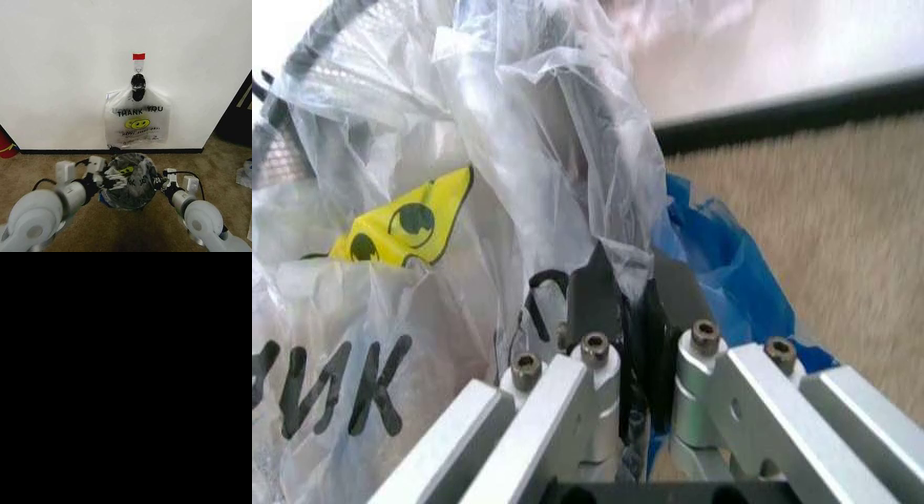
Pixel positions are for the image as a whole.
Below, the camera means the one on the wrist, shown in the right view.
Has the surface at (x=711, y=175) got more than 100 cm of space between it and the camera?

No.

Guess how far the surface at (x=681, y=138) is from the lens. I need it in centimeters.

49.8 cm.

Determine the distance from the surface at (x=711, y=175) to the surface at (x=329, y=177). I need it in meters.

0.453 m.

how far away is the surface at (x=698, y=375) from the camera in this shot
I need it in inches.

3.3 in.

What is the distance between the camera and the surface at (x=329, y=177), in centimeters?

17.1 cm.

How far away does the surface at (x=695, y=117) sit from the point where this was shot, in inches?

18.6 in.

